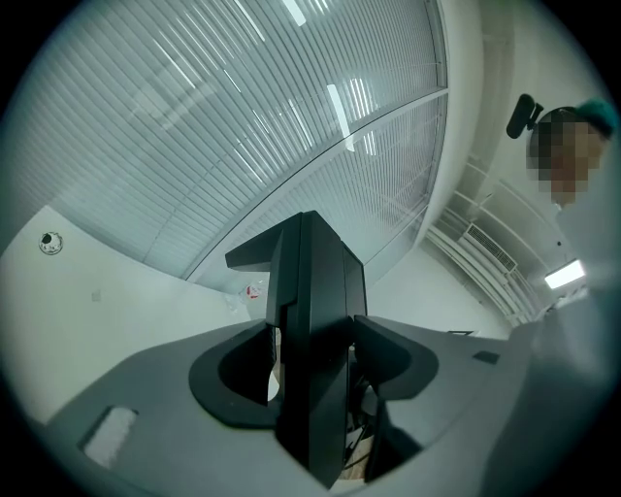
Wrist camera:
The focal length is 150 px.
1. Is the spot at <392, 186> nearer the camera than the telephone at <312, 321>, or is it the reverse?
the telephone at <312, 321>
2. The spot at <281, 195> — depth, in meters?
approximately 0.420 meters
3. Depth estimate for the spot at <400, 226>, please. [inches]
approximately 49.1 inches
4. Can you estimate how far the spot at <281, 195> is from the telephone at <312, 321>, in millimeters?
approximately 399 millimeters
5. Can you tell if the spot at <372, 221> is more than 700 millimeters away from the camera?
yep
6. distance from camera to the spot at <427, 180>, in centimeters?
approximately 100.3 centimeters
